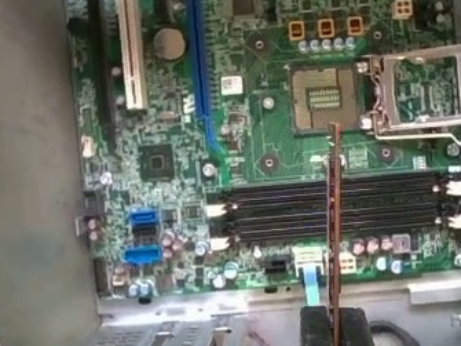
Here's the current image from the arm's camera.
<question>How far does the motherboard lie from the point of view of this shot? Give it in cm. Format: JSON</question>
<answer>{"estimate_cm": 34.5}</answer>
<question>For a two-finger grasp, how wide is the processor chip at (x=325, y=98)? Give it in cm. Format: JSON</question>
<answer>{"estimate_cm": 4.2}</answer>
